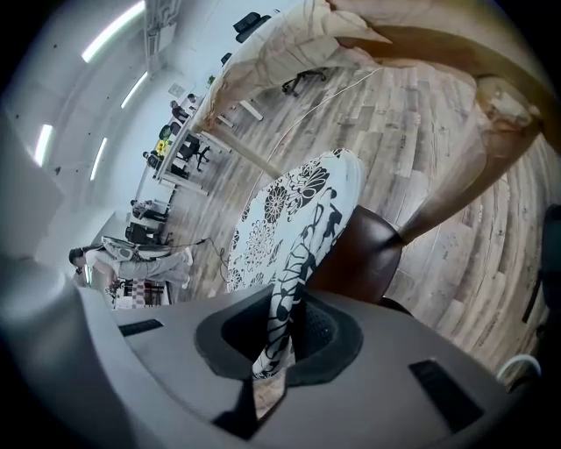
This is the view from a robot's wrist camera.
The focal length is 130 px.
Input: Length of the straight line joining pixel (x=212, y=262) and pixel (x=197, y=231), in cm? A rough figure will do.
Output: 74 centimetres.
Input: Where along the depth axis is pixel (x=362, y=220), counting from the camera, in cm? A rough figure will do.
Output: 22 centimetres.
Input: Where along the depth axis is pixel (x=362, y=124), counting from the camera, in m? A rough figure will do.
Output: 0.70 metres.
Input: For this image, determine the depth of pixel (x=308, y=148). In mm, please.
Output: 919 millimetres.
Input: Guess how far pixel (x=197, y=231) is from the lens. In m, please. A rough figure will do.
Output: 1.76 metres.
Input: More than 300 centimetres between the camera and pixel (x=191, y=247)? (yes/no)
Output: No.
